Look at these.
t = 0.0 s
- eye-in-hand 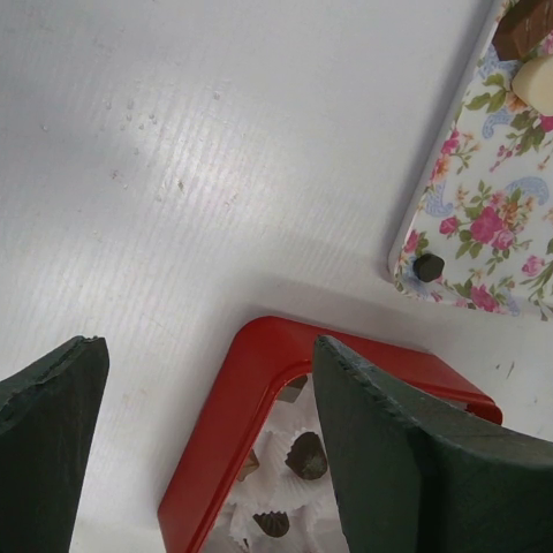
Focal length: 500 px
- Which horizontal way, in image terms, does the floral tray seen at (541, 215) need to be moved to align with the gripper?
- Left
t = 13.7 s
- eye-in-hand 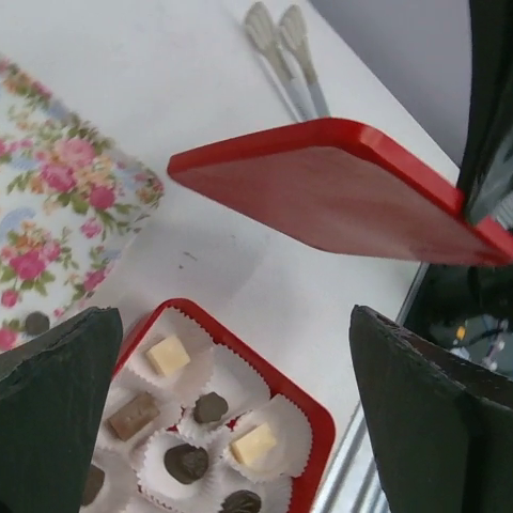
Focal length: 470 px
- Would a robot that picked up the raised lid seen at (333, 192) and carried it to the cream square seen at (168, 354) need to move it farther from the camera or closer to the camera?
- Farther
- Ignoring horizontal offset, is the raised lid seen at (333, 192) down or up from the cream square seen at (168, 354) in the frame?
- Up
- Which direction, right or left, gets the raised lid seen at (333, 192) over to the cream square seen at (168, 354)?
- Left
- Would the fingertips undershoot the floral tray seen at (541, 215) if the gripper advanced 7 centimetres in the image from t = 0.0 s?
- Yep
